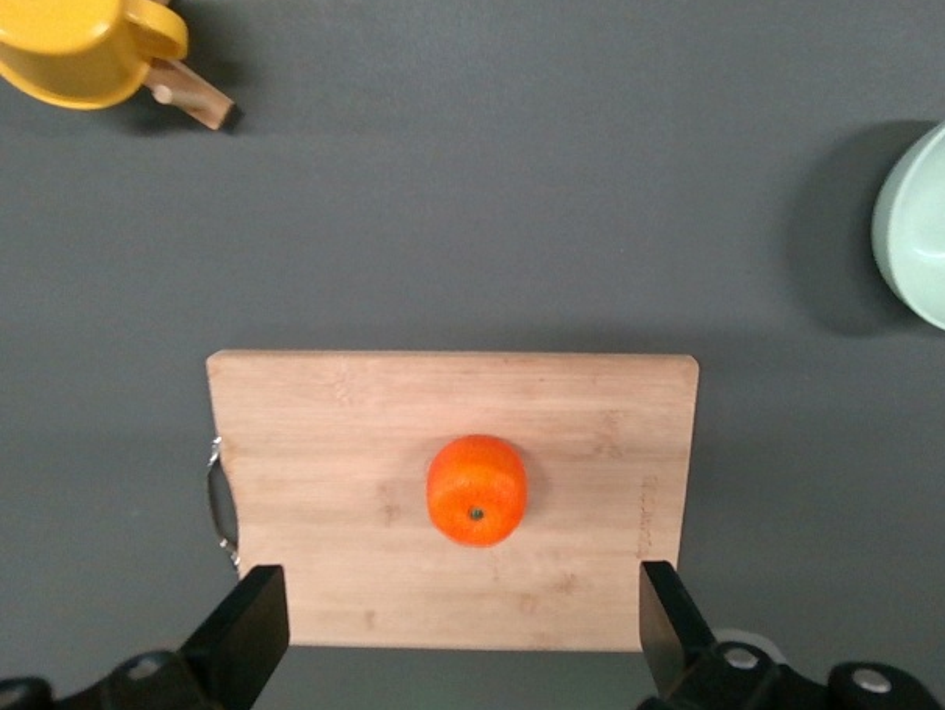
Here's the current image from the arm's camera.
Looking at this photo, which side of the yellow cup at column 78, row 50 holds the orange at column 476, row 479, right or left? Right
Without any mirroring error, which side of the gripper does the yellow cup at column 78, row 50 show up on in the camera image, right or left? Left
